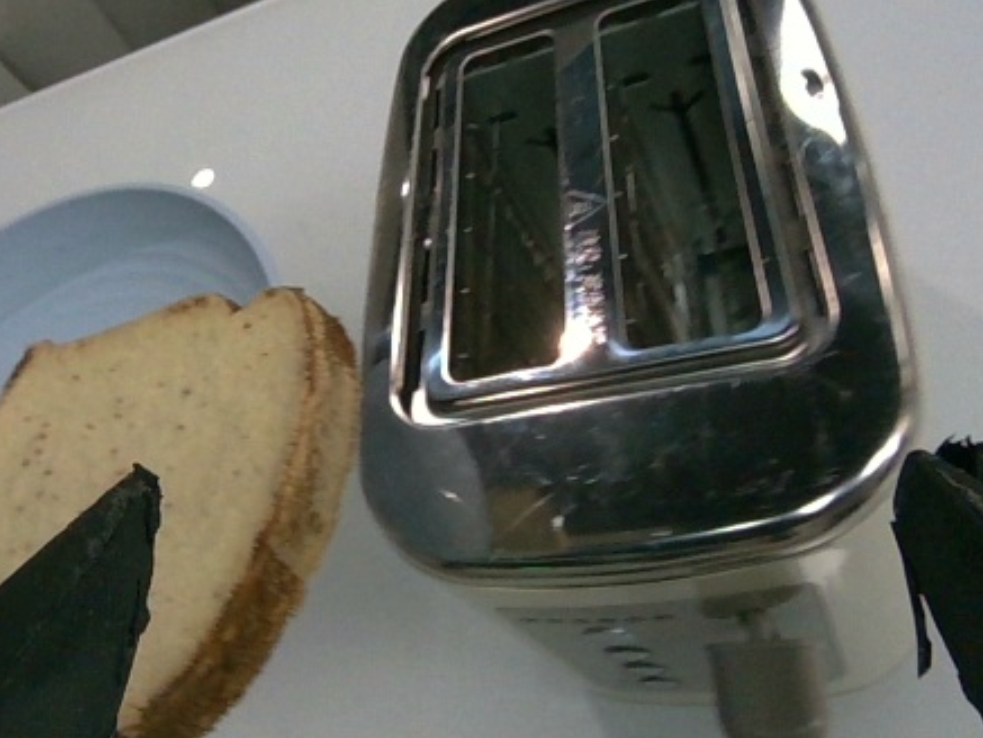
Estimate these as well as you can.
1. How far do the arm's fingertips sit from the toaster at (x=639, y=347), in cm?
15.0 centimetres
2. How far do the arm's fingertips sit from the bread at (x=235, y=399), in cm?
9.8 centimetres
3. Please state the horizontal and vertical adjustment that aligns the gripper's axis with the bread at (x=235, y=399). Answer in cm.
left 4.6 centimetres; down 4.6 centimetres
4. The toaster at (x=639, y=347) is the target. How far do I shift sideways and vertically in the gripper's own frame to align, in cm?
right 5.2 centimetres; down 6.6 centimetres
